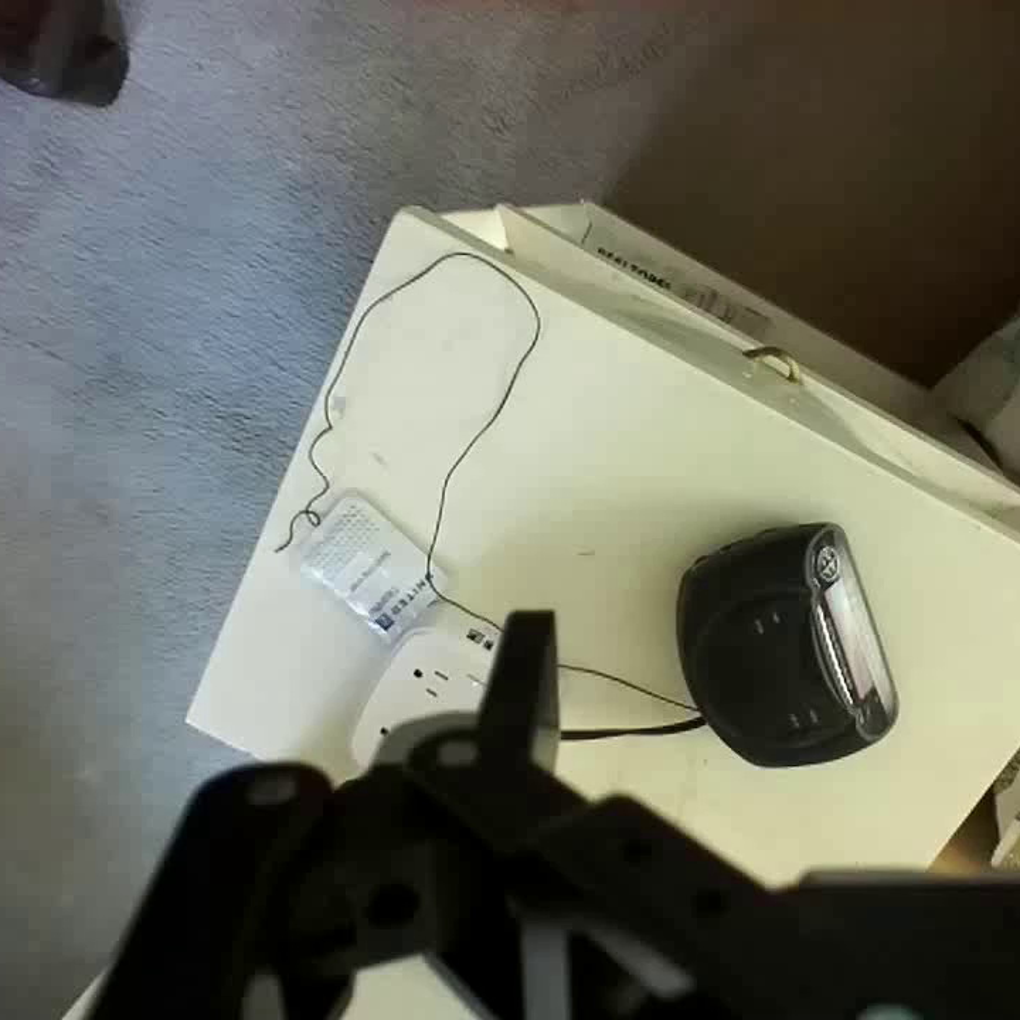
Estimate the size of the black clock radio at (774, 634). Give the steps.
Physical size ≈ 13.3 cm
Edge pixels: (745, 538), (814, 762)
Size in the image = sqrt((814 - 745)^2 + (762 - 538)^2) = 234 px
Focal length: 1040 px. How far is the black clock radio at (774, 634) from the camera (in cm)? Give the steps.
Distance = focal length * physical size / size in the image = 1040 * 13.3 / 234 = 59.1 cm
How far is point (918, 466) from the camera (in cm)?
70.8
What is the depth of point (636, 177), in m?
1.186
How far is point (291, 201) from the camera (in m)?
1.229
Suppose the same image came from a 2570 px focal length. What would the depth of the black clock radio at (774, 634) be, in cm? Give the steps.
Distance = focal length * physical size / size in the image = 2570 * 13.3 / 234 = 146.1 cm
